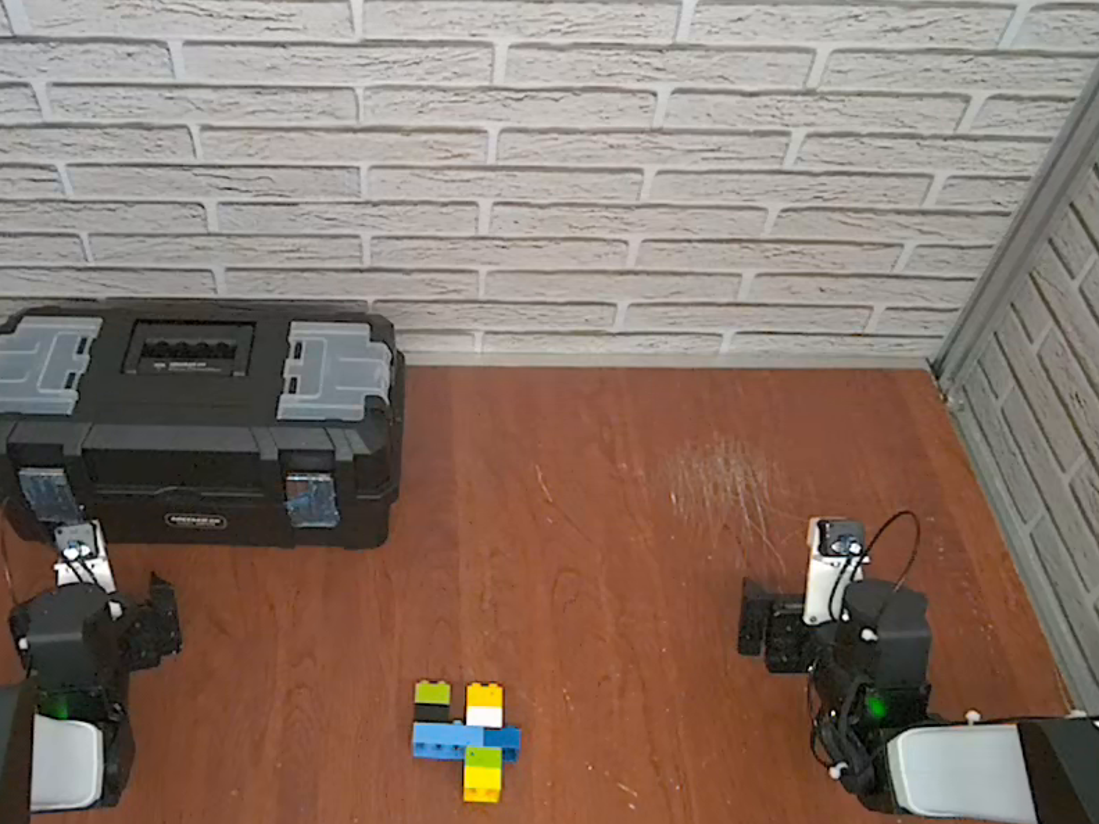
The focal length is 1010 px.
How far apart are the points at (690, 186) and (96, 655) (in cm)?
77.4
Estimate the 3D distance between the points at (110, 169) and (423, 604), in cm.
56.8
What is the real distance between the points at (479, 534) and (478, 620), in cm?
10.7
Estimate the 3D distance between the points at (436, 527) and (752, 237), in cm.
48.8
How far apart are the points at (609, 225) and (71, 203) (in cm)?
59.8
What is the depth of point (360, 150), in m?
1.05
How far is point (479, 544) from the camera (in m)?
1.06
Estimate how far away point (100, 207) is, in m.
1.11
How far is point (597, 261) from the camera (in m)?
1.17
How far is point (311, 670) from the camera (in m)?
0.97
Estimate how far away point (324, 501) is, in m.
0.96
